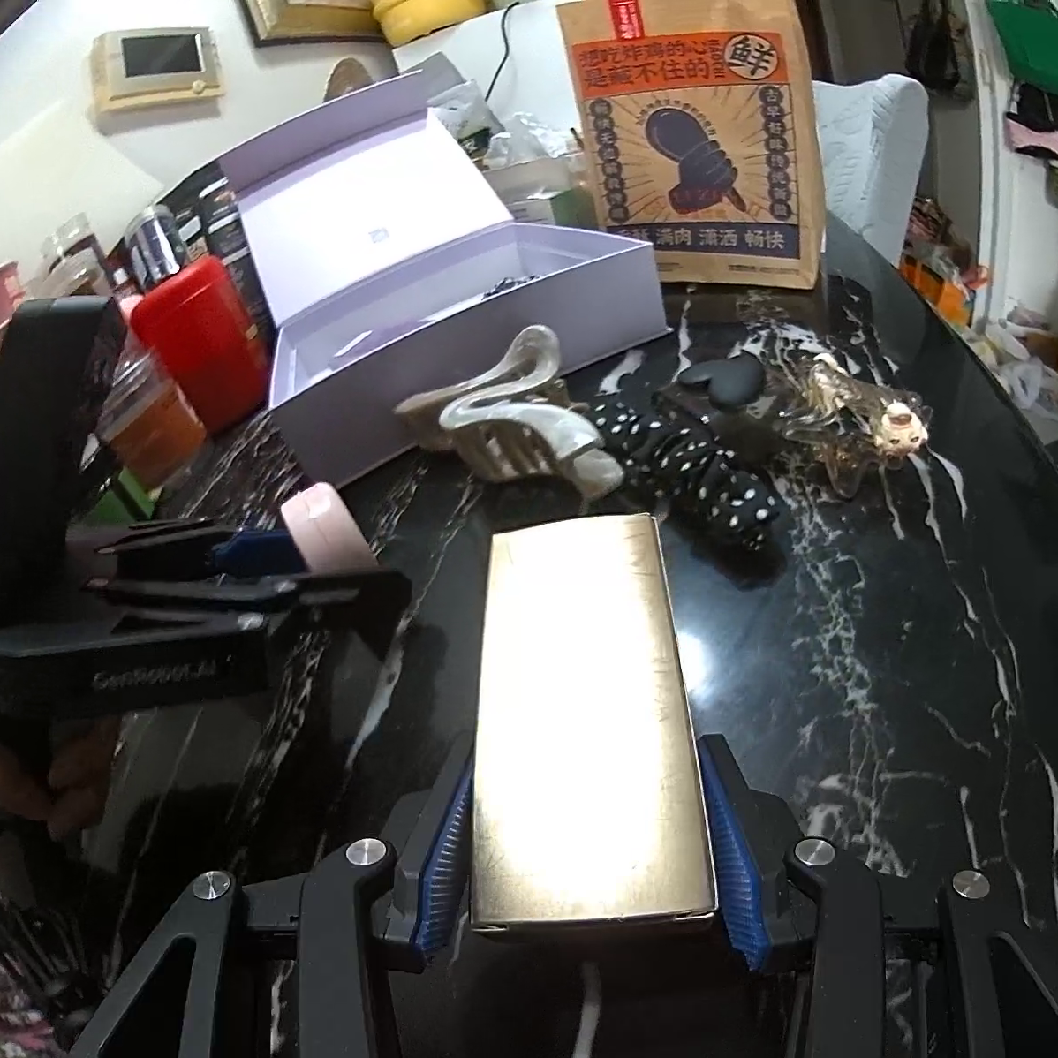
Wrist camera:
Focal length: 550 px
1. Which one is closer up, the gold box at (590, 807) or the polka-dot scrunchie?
gold box
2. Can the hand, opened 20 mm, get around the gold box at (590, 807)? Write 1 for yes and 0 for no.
0
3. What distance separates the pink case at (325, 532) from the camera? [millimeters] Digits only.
162
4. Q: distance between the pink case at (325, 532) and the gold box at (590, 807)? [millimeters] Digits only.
126
